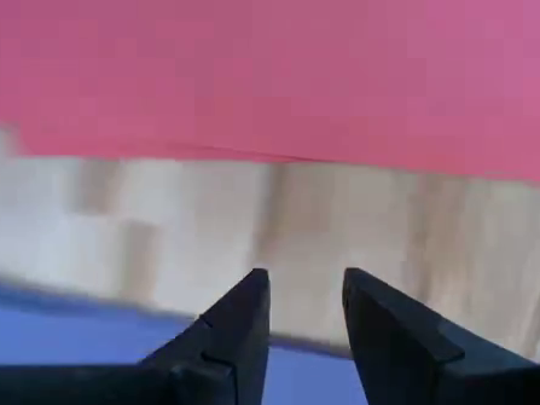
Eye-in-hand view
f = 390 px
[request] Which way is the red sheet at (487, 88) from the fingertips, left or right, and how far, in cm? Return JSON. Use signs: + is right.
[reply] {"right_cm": 7.9}
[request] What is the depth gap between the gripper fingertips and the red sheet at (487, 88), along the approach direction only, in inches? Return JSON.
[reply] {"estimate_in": 3.0}
